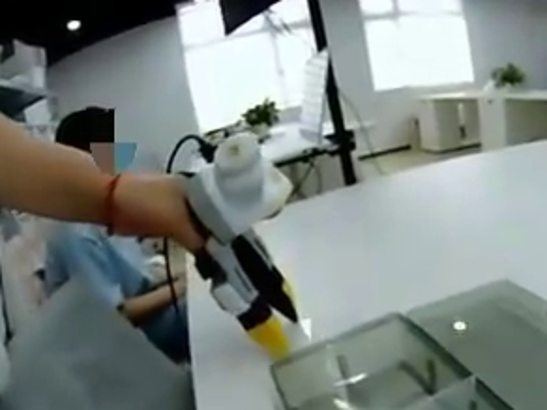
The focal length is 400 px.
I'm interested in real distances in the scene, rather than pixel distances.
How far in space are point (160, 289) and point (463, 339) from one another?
0.97 m

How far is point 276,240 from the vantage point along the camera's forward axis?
70.9 cm

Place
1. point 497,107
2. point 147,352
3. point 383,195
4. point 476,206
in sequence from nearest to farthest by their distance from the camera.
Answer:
1. point 147,352
2. point 476,206
3. point 383,195
4. point 497,107

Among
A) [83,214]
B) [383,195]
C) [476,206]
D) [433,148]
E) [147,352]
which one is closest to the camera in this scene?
[83,214]

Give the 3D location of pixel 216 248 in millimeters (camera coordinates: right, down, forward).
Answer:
(-50, 35, 340)

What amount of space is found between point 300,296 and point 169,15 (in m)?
5.30

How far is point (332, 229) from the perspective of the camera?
26.81 inches

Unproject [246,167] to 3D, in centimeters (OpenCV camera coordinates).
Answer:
(-2.2, -2.9, 30.8)

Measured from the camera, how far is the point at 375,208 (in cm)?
73.6

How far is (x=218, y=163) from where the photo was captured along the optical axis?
314mm

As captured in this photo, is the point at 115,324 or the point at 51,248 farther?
the point at 51,248

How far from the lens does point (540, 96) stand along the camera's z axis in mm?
3045

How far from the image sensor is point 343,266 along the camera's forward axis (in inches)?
20.75

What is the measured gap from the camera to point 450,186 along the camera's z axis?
765 millimetres

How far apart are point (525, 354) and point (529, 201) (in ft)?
1.46

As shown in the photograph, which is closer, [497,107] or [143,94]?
[497,107]

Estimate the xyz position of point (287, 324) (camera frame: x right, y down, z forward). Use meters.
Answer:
(0.013, 0.131, 0.425)

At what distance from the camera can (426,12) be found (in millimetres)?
4948

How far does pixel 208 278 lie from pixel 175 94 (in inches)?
195.67

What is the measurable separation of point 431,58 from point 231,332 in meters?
5.55

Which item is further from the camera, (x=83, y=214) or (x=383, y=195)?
(x=383, y=195)

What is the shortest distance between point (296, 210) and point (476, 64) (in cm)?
546.2

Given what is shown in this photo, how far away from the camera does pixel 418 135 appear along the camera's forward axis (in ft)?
16.96
